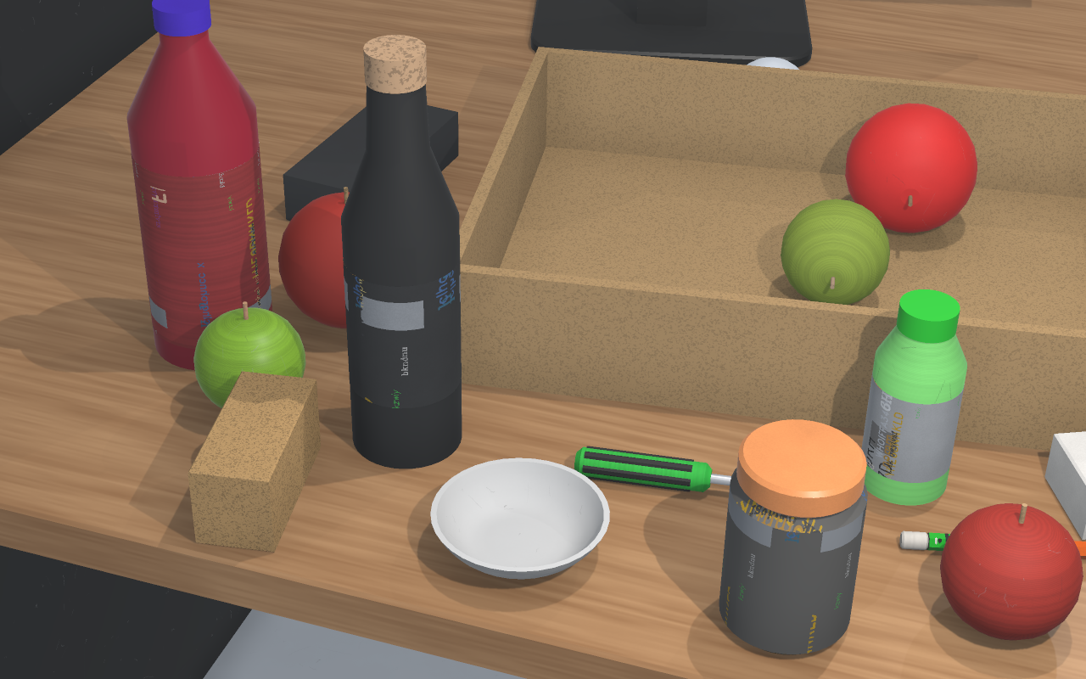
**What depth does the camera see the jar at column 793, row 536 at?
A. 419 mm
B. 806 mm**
B.

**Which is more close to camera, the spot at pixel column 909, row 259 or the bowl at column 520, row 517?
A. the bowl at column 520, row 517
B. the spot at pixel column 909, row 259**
A.

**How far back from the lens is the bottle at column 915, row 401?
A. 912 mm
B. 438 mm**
A.

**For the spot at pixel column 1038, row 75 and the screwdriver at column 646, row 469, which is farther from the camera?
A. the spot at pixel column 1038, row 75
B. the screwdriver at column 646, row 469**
A.

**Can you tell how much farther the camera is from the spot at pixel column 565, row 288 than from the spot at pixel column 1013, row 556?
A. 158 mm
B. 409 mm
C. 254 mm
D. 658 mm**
A.

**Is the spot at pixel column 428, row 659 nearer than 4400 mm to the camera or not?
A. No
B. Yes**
B.

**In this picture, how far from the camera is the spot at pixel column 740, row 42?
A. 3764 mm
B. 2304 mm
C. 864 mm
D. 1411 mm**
D.

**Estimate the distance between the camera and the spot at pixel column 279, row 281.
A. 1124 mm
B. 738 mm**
A.

